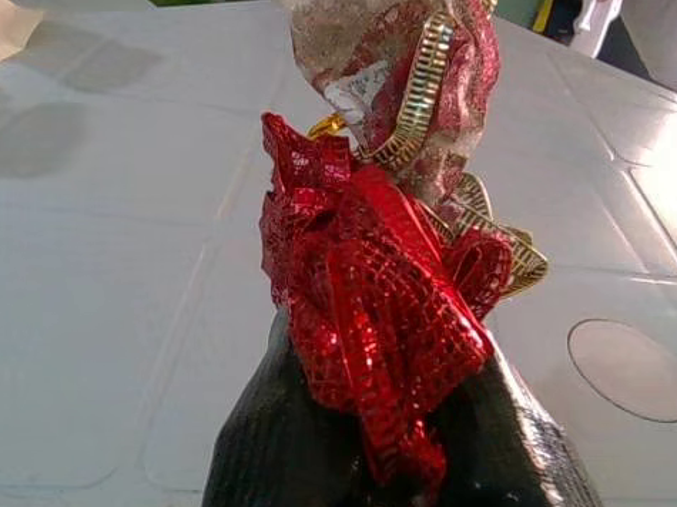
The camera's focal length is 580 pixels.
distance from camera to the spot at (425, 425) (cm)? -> 6.2 centimetres.
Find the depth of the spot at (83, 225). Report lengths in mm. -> 202 millimetres.
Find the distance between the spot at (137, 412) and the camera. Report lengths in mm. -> 149 millimetres.
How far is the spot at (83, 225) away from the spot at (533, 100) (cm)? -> 31.8 centimetres.
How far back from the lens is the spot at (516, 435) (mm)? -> 60 millimetres.
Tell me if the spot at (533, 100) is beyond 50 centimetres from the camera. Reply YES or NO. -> NO.
